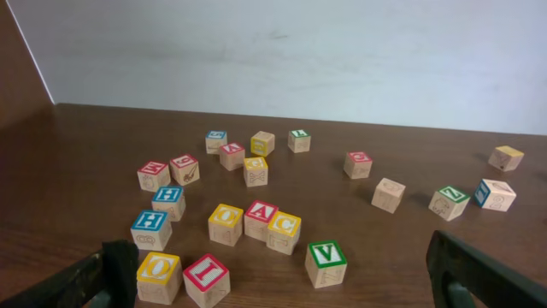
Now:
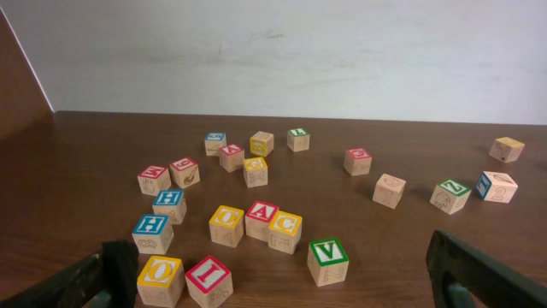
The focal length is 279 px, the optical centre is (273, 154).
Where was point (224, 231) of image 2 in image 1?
[223, 229]
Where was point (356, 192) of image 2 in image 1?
[356, 195]
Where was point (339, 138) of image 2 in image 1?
[340, 140]
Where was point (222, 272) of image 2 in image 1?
[220, 271]
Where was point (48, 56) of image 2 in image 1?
[51, 47]
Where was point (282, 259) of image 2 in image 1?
[280, 260]
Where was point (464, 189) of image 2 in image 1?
[463, 196]
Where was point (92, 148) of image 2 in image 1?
[92, 142]
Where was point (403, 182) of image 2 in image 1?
[403, 187]
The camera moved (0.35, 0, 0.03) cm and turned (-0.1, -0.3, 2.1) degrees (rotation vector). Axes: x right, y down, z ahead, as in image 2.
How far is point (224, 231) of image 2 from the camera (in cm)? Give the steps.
Same point in image 1: (223, 229)
Lens distortion: small
Corrected for the turn = (223, 229) rotated by (0.1, 0.3, -2.1) degrees = (227, 230)
Disparity in x = 227 - 224 = 3 px, too small to triangulate
Estimated depth: about 29.9 cm
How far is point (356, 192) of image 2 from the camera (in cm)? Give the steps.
Same point in image 1: (356, 195)
Lens distortion: small
Corrected for the turn = (356, 195) rotated by (0.1, 0.3, -2.1) degrees = (359, 191)
Disparity in x = 359 - 356 = 3 px, too small to triangulate
Estimated depth: about 39.7 cm
